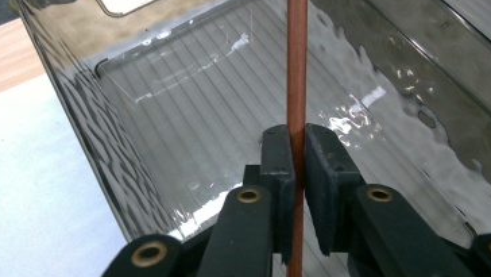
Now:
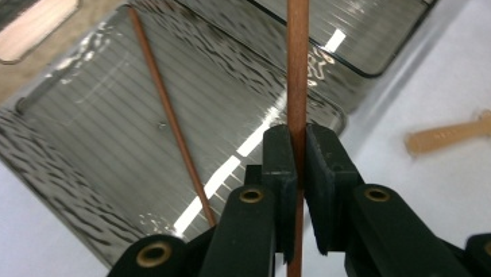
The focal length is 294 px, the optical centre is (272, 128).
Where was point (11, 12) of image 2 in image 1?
out of view
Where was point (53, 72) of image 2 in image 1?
[151, 39]
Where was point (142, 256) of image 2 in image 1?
on the gripper
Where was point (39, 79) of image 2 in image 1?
[132, 43]
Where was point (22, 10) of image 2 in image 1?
out of view
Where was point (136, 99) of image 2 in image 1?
[238, 99]
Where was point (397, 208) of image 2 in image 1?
on the gripper
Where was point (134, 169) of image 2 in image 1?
[213, 187]
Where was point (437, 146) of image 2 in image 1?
out of view
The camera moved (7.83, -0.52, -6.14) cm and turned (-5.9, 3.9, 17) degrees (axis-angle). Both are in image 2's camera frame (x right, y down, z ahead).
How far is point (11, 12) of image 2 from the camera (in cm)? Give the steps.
Match in image 1: out of view, so can't triangulate
Depth ≈ 23.0 cm
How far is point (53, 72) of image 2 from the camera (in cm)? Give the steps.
Match in image 1: (151, 39)
Lens distortion: small
Corrected for the turn = (151, 39) rotated by (5.9, -3.9, -17) degrees = (96, 47)
Parallax in x = 96 - 53 = 43 px
Pixels from centre = 96 - 272 = -176 px
Depth = (focal length · move right - pixels from centre · move ahead) / parallax = (294 · 7.83 - (-176) · (-6.14)) / 43 = (2302.02 - 1080.64) / 43 = 1221.38 / 43 = 28.4 cm
